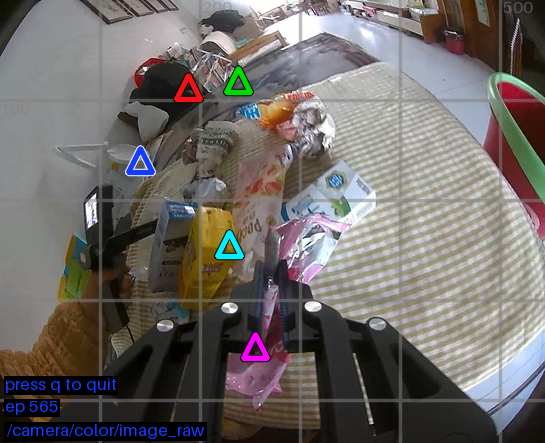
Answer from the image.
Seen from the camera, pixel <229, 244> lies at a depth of 187 millimeters.
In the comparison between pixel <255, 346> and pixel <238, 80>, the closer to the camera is pixel <255, 346>.
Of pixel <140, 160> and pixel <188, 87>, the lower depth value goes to pixel <140, 160>.
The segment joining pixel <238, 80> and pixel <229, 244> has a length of 603 millimeters.
